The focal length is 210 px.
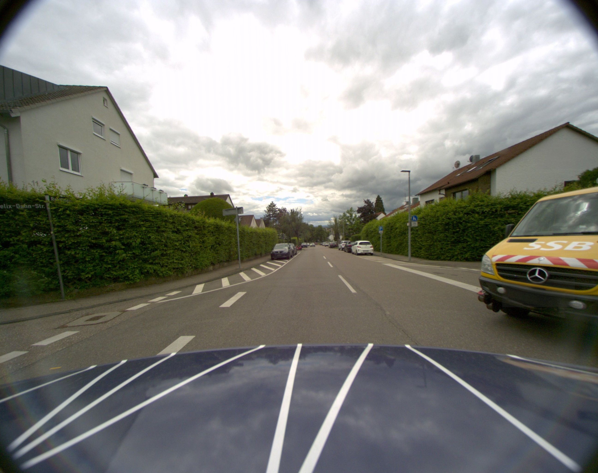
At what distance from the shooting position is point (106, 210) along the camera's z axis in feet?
21.0

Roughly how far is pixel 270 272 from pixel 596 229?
10687mm

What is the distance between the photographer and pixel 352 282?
827 cm

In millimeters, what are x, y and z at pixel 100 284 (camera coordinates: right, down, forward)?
(-6180, 1426, 6508)

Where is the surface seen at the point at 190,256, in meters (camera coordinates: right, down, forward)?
(-5.15, 0.80, 9.82)

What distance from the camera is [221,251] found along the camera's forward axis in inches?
506

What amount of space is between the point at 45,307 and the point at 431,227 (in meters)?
18.1

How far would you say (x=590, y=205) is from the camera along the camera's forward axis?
11.4 feet

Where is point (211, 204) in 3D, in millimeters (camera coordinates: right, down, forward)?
(-6264, -2393, 14917)

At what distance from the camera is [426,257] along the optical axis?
14.7 metres

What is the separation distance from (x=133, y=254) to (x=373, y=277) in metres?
9.12

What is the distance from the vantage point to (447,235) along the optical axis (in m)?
12.9

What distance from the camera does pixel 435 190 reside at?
26309 millimetres

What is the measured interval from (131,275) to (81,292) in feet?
4.04

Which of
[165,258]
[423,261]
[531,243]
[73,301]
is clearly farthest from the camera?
[423,261]

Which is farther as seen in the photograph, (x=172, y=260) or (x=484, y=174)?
(x=484, y=174)

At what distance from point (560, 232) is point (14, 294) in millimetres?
12567

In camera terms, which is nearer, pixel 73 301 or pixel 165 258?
pixel 73 301

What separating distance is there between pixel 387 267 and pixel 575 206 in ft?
29.9

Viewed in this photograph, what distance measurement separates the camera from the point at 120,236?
6.69 m

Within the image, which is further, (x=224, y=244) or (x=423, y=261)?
(x=423, y=261)

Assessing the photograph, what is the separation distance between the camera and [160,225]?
7.93m

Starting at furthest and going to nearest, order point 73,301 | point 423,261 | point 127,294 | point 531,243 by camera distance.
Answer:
point 423,261 > point 127,294 > point 73,301 > point 531,243
